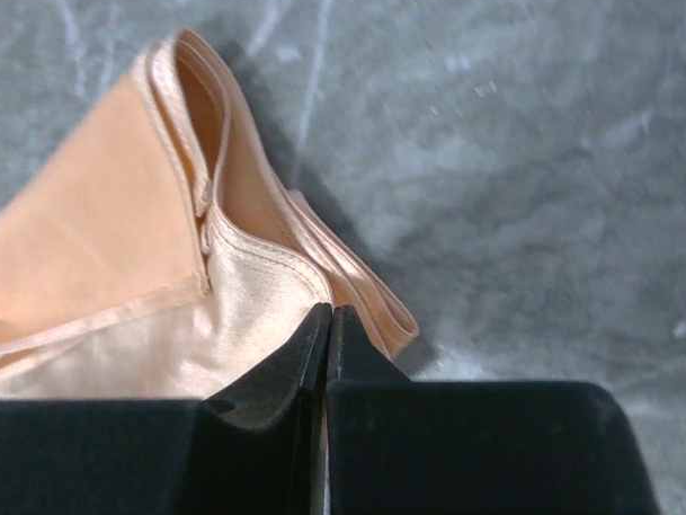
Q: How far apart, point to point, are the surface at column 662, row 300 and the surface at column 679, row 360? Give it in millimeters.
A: roughly 17 millimeters
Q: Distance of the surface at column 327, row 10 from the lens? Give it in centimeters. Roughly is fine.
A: Looks like 15 centimeters.
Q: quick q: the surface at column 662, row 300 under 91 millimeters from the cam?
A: no
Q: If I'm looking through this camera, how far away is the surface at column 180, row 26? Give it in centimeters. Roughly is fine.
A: Somewhere near 18 centimeters.
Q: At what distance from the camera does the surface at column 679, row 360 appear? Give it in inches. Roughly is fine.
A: Maybe 5 inches.
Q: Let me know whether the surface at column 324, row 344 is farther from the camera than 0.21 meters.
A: no
